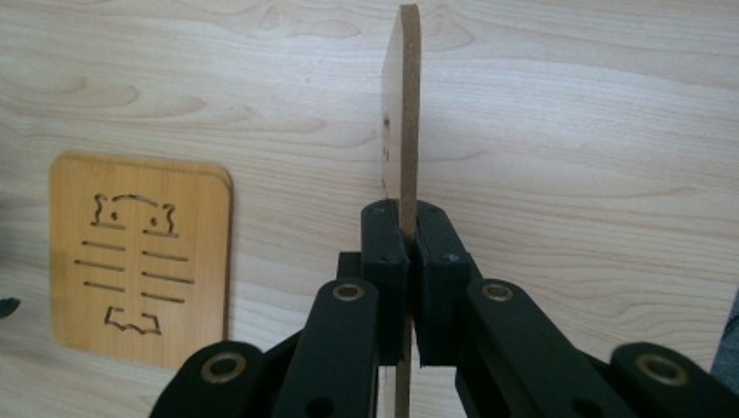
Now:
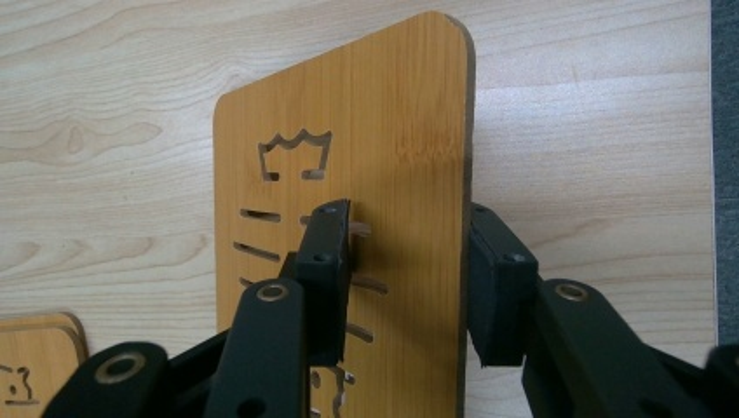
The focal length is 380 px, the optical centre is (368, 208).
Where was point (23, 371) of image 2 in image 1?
[168, 208]
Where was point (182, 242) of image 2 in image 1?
[352, 131]
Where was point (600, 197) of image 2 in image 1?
[697, 172]
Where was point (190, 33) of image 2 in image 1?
out of view
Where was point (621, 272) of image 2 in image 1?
[693, 226]
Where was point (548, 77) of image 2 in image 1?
[691, 78]
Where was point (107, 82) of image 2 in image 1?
out of view
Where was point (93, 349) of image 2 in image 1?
[237, 203]
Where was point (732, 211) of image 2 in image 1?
out of view
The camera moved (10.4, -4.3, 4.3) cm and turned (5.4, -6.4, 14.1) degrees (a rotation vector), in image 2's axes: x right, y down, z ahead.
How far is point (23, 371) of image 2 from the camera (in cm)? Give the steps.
Same point in image 1: (168, 208)
Lens distortion: small
Without the rotation = (168, 208) rotated by (-5.4, 6.4, -14.1) degrees = (227, 285)
Parallax in x = 227 - 23 = 204 px
Pixels from centre = 227 - 368 = -141 px
Depth = (focal length · move right - pixels from centre · move ahead) / parallax = (380 · 10.4 - (-141) · 4.3) / 204 = (3952 - (-606.3)) / 204 = 4558.3 / 204 = 22.3 cm
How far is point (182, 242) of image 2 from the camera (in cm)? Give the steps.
Same point in image 1: (352, 131)
Lens distortion: small
Without the rotation = (352, 131) rotated by (-5.4, 6.4, -14.1) degrees = (380, 168)
Parallax in x = 380 - 182 = 198 px
Pixels from centre = 380 - 368 = 12 px
Depth = (focal length · move right - pixels from centre · move ahead) / parallax = (380 · 10.4 - 12 · 4.3) / 198 = (3952 - 51.6) / 198 = 3900.4 / 198 = 19.7 cm
